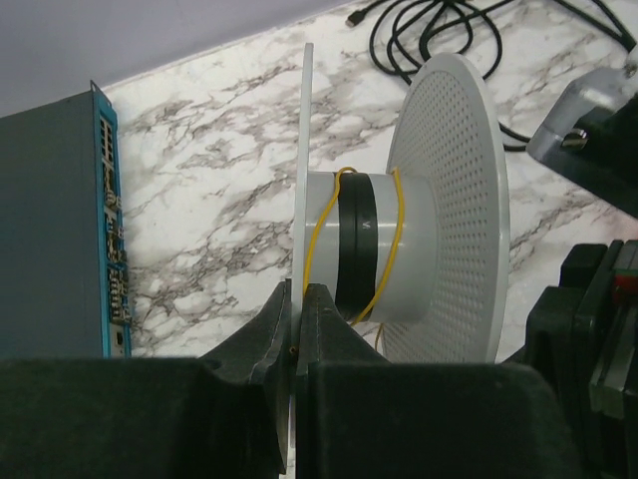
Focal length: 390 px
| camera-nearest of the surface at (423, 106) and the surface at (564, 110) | the surface at (564, 110) |
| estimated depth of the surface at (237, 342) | 88 millimeters |
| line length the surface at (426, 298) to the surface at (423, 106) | 96 millimeters |
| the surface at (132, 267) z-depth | 431 millimeters |
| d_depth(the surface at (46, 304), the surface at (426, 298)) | 199 millimeters |
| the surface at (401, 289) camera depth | 180 millimeters |
